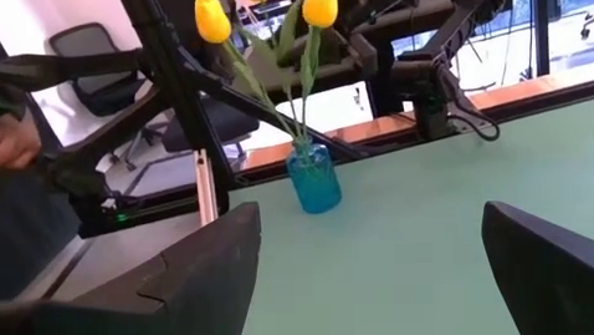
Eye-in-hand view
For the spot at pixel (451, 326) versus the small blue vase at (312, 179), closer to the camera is the spot at pixel (451, 326).
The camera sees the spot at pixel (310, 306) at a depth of four hundred forty-five millimetres.
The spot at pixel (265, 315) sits four hundred fifty-seven millimetres from the camera.
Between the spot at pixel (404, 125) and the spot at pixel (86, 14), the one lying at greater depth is the spot at pixel (86, 14).
